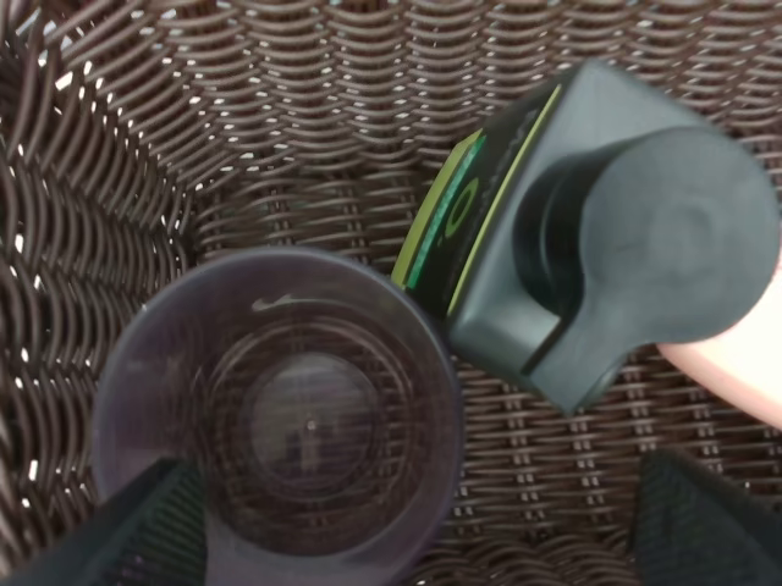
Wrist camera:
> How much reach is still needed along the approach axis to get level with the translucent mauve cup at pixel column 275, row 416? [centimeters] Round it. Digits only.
10
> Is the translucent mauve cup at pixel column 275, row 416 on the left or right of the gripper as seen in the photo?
left
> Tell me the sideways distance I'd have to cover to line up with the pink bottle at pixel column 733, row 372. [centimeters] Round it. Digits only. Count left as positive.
-9
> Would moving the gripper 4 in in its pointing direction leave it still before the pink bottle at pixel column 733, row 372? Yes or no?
No.
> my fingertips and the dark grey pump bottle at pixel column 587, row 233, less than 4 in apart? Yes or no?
Yes.
